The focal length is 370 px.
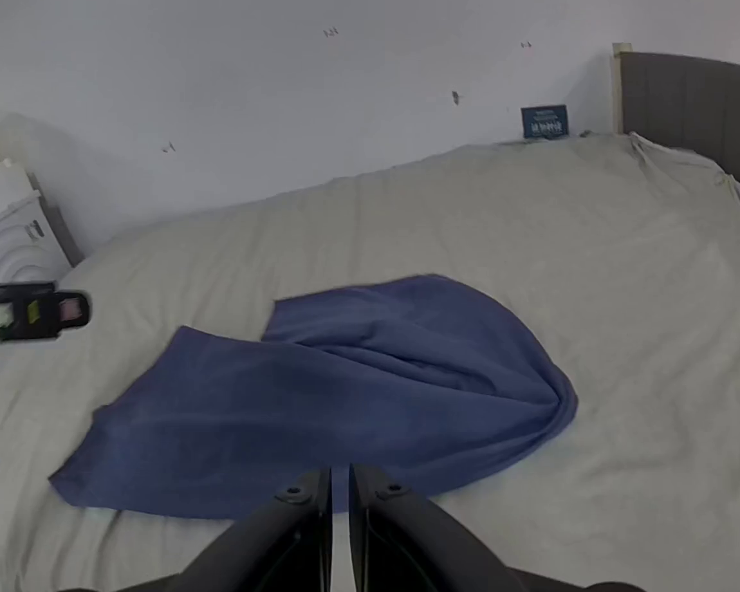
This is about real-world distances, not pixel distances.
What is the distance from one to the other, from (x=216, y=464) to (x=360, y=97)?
1.10 m

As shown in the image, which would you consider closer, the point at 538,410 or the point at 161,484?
the point at 538,410

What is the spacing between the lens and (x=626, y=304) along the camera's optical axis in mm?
386

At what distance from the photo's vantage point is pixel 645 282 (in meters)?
0.40

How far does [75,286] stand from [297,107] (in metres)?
0.89

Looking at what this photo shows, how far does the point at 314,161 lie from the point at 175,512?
1.10 metres

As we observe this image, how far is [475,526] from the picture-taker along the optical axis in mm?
234

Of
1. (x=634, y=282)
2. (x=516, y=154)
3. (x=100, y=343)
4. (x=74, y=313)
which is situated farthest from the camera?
(x=516, y=154)

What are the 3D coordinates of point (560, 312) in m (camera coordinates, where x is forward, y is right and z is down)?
(0.402, 0.228, 0.018)

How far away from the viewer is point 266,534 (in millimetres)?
65

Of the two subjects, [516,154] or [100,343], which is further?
[516,154]

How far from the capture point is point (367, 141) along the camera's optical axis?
3.714 feet

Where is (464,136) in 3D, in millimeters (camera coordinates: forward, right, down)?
(1129, 321, -530)

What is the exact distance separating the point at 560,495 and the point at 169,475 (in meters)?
0.36

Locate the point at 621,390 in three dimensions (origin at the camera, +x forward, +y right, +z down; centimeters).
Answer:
(29.6, 24.6, 8.9)

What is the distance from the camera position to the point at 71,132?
1.01 m

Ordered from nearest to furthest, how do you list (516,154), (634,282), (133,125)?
(634,282) → (516,154) → (133,125)

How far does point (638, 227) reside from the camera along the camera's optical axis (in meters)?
0.51

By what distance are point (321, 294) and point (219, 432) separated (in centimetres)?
24.5

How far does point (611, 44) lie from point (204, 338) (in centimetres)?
151.9

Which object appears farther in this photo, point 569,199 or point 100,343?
point 569,199

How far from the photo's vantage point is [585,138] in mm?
978

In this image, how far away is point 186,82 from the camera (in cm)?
98.5
